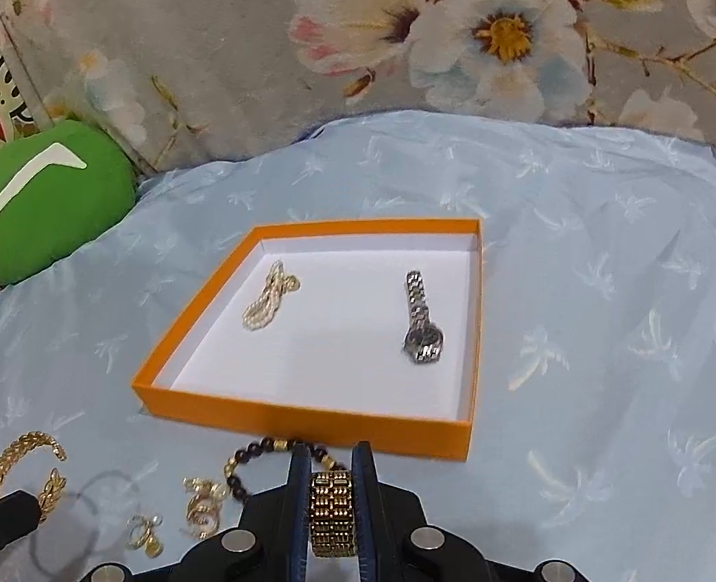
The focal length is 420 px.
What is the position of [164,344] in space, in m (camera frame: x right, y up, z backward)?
(-0.134, -0.034, -0.274)

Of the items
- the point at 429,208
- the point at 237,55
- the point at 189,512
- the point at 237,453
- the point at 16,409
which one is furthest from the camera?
the point at 237,55

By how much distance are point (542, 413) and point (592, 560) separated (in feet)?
0.292

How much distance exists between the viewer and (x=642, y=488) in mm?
163

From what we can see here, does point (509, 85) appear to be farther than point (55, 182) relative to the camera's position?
No

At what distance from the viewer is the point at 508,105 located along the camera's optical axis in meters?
0.478

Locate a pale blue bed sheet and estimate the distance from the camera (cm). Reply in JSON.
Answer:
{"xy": [638, 318], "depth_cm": 25.2}

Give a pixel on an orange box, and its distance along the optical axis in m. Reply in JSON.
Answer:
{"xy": [302, 421], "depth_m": 0.208}

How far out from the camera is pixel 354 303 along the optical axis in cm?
32.1

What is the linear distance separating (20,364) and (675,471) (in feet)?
1.812

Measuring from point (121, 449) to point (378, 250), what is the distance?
0.261m

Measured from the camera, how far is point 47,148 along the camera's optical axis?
0.565 meters

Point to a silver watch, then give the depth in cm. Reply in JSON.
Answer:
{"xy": [422, 322], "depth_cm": 28.2}

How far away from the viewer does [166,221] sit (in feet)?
1.663

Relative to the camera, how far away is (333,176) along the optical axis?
494 millimetres

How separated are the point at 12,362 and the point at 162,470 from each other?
0.287 m

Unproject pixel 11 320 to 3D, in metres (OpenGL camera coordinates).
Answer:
(-0.453, -0.020, -0.422)

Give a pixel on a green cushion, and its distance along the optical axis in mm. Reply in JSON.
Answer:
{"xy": [45, 202], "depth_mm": 537}

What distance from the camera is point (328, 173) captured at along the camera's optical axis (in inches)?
19.72

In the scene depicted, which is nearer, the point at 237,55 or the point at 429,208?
the point at 429,208

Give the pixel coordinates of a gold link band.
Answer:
(331,514)

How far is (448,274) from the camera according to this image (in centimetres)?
33.2
